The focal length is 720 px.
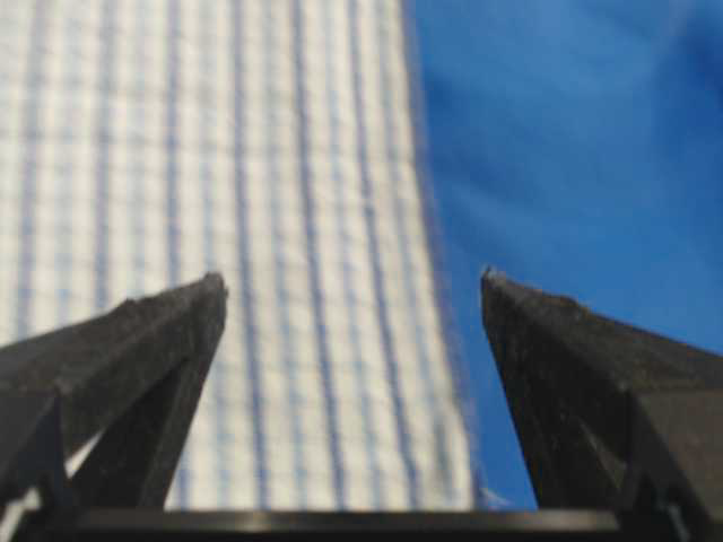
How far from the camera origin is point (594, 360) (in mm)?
100

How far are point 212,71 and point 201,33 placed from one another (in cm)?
2.0

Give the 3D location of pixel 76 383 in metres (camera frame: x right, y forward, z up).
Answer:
(-0.033, 0.087, -0.014)

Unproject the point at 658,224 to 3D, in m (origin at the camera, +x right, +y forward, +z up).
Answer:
(0.139, 0.323, 0.019)

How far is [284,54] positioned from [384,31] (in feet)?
0.165

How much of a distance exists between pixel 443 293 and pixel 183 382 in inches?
6.18

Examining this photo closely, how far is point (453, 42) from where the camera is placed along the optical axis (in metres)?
0.337

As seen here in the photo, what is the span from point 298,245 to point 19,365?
7.30 inches

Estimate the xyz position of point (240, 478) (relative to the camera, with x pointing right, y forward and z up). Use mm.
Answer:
(-35, 235, -69)

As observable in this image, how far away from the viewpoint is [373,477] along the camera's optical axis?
24.4 centimetres

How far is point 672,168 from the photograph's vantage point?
0.338 meters

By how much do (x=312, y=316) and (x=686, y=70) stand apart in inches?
9.62

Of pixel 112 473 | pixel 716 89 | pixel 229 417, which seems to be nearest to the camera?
pixel 112 473

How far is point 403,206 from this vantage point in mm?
291

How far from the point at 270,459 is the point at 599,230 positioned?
0.173m

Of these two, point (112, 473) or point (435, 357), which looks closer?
point (112, 473)

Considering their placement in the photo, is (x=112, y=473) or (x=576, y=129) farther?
(x=576, y=129)

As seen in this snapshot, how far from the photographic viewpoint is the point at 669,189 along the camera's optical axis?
0.332m

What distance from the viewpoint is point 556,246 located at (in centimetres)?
30.4

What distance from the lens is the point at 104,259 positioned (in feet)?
0.841

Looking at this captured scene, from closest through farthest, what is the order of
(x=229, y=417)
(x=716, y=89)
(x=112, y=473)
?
(x=112, y=473)
(x=229, y=417)
(x=716, y=89)

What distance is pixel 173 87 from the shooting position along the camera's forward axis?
29.1 centimetres
